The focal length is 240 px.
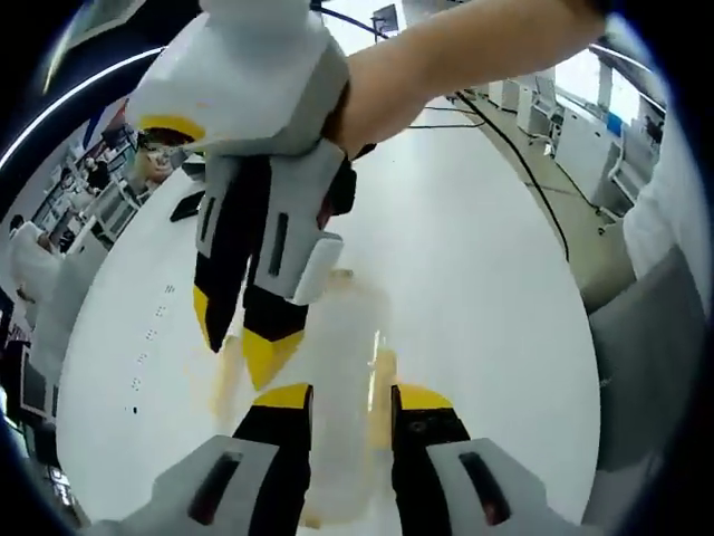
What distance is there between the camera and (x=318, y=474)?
14.9 centimetres

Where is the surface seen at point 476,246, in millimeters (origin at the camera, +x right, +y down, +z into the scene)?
(152, -38, 260)

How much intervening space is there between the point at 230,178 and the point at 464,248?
0.835 ft

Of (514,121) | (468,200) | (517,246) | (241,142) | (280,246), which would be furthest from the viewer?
(514,121)

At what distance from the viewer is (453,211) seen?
0.30 metres

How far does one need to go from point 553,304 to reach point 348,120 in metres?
0.28

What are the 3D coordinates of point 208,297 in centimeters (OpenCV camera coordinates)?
(-8.9, 1.3, 12.4)

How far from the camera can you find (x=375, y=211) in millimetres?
323

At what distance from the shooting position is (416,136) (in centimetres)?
47.0

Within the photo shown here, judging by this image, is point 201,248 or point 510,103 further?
point 510,103

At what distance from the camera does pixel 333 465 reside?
153 mm

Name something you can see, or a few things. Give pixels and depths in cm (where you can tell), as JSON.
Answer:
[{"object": "yellow latch", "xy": [382, 366], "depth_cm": 20.1}, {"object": "clear plastic food container", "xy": [340, 369]}]

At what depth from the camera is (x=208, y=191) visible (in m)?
0.11

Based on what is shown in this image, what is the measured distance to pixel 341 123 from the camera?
0.254 ft

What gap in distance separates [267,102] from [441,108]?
831 mm

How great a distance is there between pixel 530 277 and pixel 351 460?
269 millimetres

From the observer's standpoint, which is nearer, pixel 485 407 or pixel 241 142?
pixel 241 142

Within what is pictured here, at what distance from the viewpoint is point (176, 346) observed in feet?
0.80
